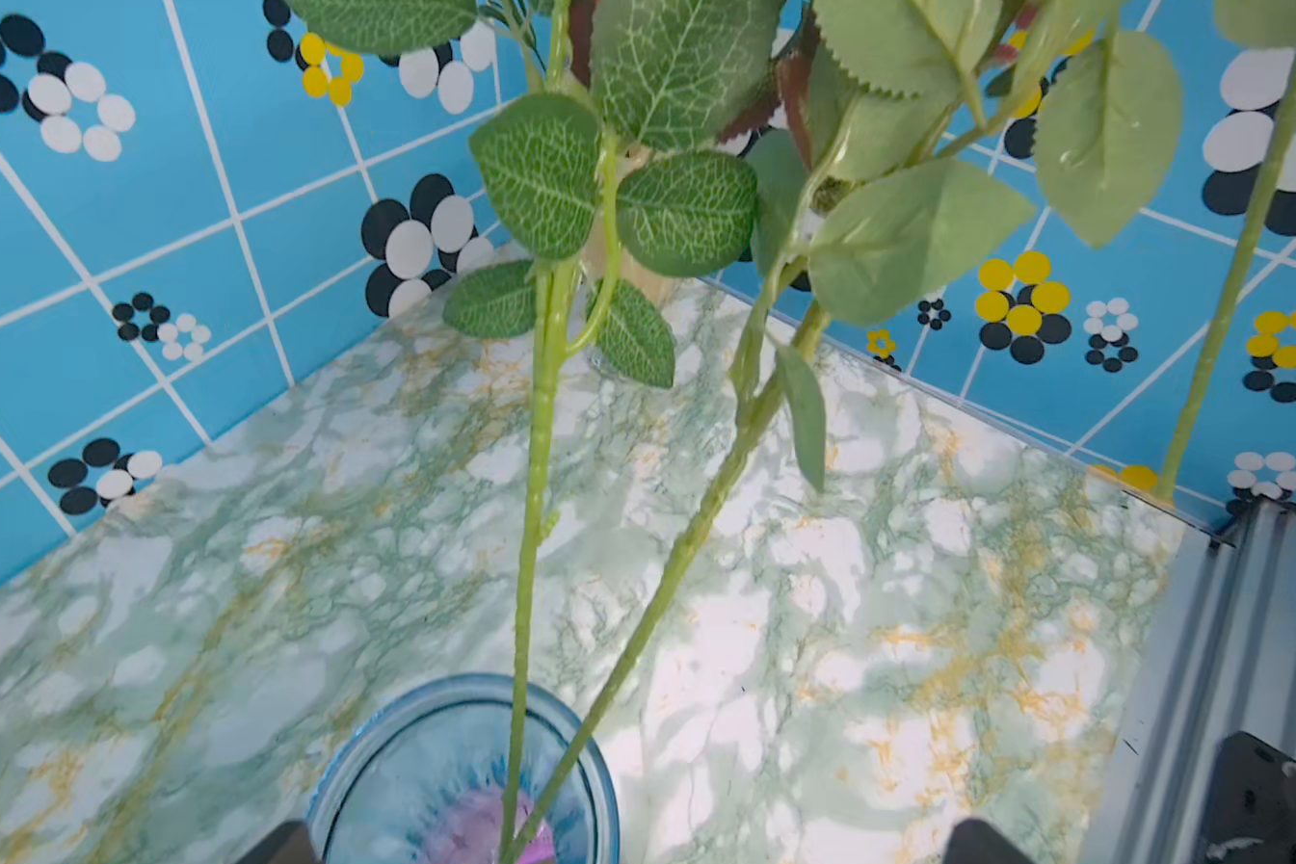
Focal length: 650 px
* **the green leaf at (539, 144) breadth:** 0.025 m.
